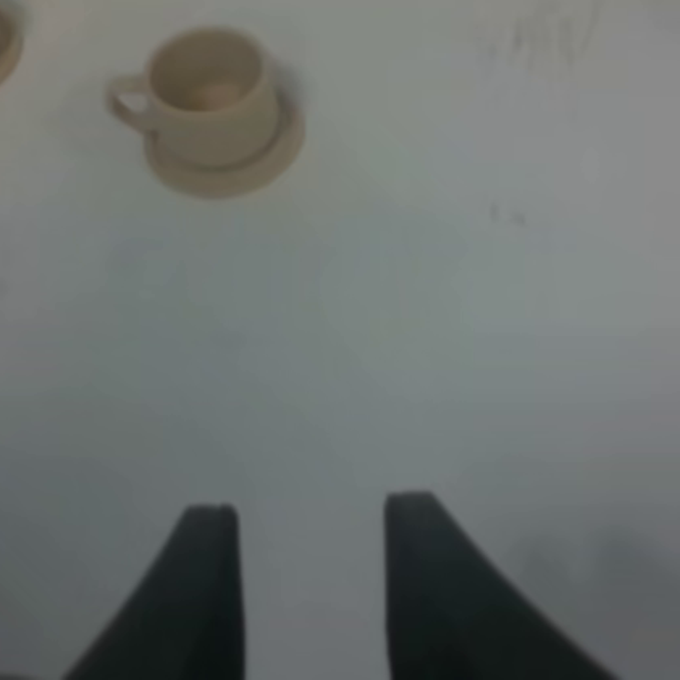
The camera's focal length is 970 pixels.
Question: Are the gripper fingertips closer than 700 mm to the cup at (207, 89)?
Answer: Yep.

